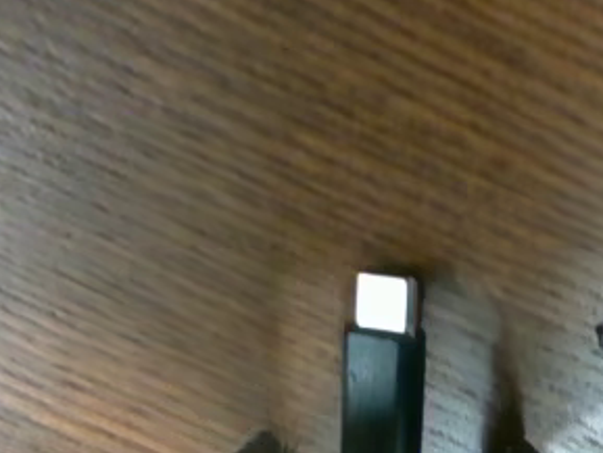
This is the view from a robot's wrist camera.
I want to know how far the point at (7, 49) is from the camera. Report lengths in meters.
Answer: 0.087 metres
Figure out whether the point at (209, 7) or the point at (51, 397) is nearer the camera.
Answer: The point at (209, 7)
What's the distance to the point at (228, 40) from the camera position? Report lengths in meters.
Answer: 0.080 metres
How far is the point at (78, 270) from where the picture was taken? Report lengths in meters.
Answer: 0.097 metres
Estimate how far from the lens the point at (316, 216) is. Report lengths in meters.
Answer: 0.085 metres
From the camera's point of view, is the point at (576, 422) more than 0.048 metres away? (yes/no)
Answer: Yes
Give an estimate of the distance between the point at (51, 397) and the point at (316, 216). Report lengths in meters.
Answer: 0.052 metres
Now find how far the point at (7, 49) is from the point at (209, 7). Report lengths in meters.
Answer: 0.026 metres
